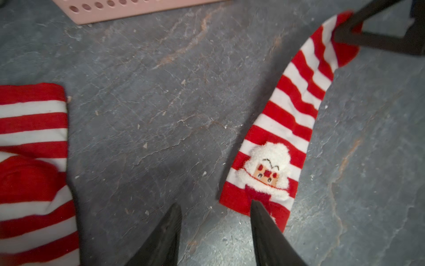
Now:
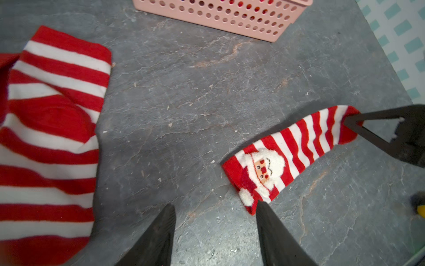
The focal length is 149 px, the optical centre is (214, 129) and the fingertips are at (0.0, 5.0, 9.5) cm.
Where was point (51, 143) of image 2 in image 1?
[15, 213]
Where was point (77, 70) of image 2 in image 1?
[28, 120]
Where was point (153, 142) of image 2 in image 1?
[130, 172]
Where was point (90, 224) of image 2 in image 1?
out of view
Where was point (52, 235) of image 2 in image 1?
out of view
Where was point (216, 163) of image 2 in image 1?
[208, 173]
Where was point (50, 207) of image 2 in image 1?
out of view
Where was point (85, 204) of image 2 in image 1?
[72, 263]
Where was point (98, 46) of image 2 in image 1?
[44, 85]
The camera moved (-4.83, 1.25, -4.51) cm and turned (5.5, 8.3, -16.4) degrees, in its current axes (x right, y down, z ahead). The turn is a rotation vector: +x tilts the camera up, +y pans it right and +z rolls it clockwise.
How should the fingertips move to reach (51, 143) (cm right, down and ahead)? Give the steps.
Match in image 1: (15, 213)
Lens distortion: small
With the camera's turn undone = (15, 213) rotated by (-5.5, -8.3, 16.4) degrees = (-100, 174)
Shift in x = -100 − 51 = -151 px
Pixels from centre = -100 − 214 = -314 px
Depth = (focal length × move right − pixels from centre × move ahead) / shift = (149 × (-4.83) − (-314) × (-4.51)) / (-151) = (-719.67 − 1416.14) / (-151) = -2135.81 / (-151) = 14.1 cm
Right of the camera = (x − centre x) × depth / focal length = (51 − 214) × 14.1 / 149 = -15.4 cm
Down from the camera = (y − centre y) × depth / focal length = (143 − 129) × 14.1 / 149 = 1.3 cm
Offset = (right, down, depth) − fingertips = (-15.4, 1.3, 14.1) − (0.0, 5.0, 9.5) = (-15.4, -3.7, 4.6) cm
Between the fingers? no
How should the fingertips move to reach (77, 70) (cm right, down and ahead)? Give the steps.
Match in image 1: (28, 120)
Lens distortion: small
With the camera's turn undone = (28, 120) rotated by (-5.5, -8.3, 16.4) degrees = (-23, 67)
Shift in x = -23 − 77 = -100 px
Pixels from centre = -23 − 214 = -237 px
Depth = (focal length × move right − pixels from centre × move ahead) / shift = (149 × (-4.83) − (-237) × (-4.51)) / (-100) = (-719.67 − 1068.87) / (-100) = -1788.54 / (-100) = 17.9 cm
Right of the camera ≈ -16.5 cm
Down from the camera ≈ -6.7 cm
Offset = (right, down, depth) − fingertips = (-16.5, -6.7, 17.9) − (0.0, 5.0, 9.5) = (-16.5, -11.7, 8.4) cm
Between the fingers? no
